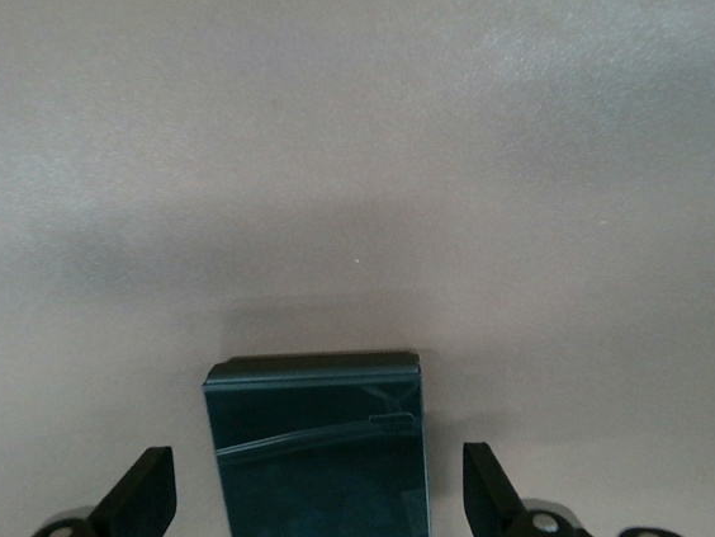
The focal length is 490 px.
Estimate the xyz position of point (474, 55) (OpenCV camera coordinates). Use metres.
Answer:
(0.034, -0.063, 0.144)

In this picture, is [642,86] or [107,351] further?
[107,351]

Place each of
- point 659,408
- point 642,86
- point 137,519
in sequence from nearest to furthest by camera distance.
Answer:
point 137,519 < point 642,86 < point 659,408

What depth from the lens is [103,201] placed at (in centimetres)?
16.2

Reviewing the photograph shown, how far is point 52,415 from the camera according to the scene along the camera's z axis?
0.597 feet

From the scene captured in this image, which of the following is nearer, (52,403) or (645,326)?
(645,326)

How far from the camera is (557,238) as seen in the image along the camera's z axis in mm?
155

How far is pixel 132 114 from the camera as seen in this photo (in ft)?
0.509

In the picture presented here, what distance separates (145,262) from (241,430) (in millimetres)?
66

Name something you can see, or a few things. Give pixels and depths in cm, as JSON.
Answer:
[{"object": "phone", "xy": [318, 462], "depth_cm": 15.4}]

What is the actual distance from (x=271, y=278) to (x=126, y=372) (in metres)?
0.066

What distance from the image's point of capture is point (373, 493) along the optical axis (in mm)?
156

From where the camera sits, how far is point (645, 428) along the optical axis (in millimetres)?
168

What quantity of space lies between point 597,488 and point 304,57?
0.582ft

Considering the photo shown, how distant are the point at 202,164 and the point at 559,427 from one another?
0.150 m

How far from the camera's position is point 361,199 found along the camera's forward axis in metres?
0.157

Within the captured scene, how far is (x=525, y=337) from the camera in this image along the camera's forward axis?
164mm

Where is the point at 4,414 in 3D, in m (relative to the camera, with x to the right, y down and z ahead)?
(-0.135, 0.056, 0.183)
